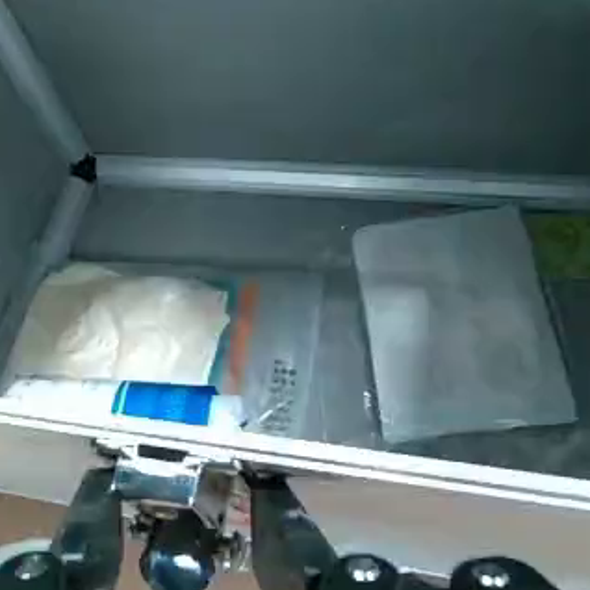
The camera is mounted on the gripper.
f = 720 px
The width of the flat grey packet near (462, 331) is 0.06 m.
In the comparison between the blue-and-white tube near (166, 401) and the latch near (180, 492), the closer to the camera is the latch.
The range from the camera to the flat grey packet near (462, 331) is 0.26 m.
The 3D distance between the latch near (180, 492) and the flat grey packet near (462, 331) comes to 0.15 m.
